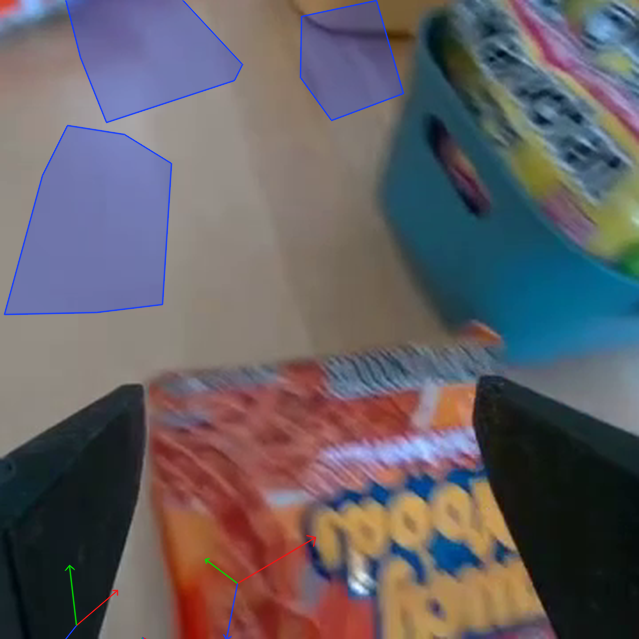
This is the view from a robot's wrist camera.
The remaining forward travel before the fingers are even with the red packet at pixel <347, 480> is 3.8 centimeters.
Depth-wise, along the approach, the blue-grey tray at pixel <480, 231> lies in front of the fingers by 10.6 centimeters.
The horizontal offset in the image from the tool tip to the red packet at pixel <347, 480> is 1.8 centimeters to the right.
